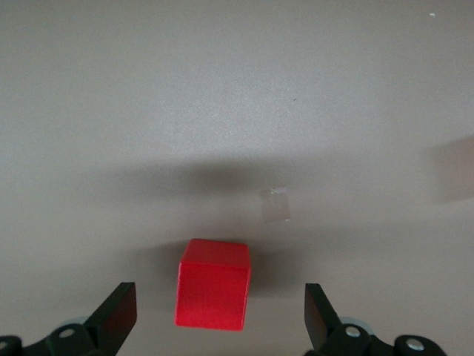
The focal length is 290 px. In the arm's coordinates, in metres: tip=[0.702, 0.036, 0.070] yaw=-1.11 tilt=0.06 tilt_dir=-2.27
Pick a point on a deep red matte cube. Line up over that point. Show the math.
Deep red matte cube: pixel (213, 283)
Spot straight below the gripper: (223, 262)
Error right in the image ≈ -0.008 m
Error up in the image ≈ -0.013 m
Image right, in the arm's axes = (cos(yaw), sin(yaw)) = (cos(-1.11), sin(-1.11)) = (0.445, -0.896)
Image up, in the arm's axes = (-sin(yaw), cos(yaw)) = (0.896, 0.445)
Move = error right × image right + error up × image up = -0.008 × (0.445, -0.896) + (-0.013) × (0.896, 0.445) = (-0.015, 0.001) m
New position = tip + move = (0.702, 0.036) + (-0.015, 0.001) = (0.687, 0.037) m
Distance to move = √((-0.015)² + 0.001²) = 0.015 m
Lined up before the move (within 0.02 m)? 0.015 < 0.02, so yes
